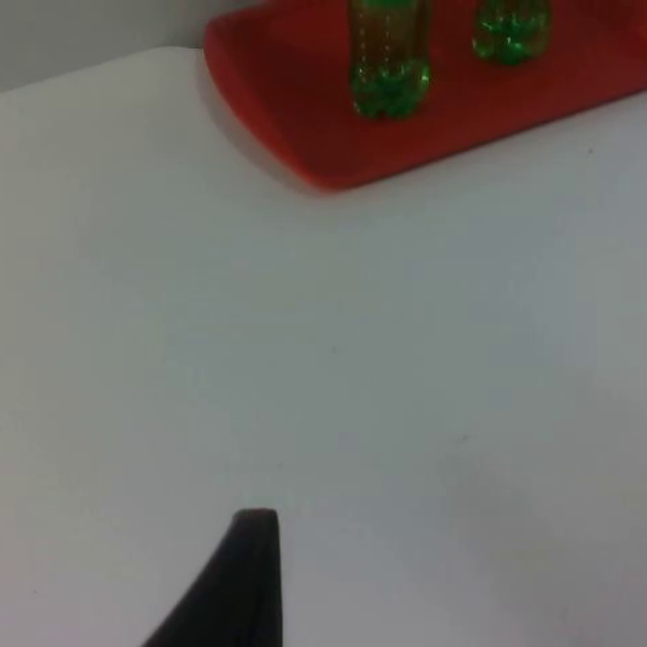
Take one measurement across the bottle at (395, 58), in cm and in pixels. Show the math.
Actual span ≈ 5.9 cm
Edge pixels: (351, 58), (429, 58)
Apparent span = 429 - 351 = 78 px
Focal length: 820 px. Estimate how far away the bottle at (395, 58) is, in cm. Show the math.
Depth = focal length × actual span / apparent span = 820 × 5.9 / 78 = 62.0 cm
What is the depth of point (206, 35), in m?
0.705
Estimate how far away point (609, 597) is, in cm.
40.3
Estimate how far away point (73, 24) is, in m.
0.689
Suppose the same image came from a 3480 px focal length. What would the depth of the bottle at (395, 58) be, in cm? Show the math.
Depth = focal length × actual span / apparent span = 3480 × 5.9 / 78 = 263.2 cm
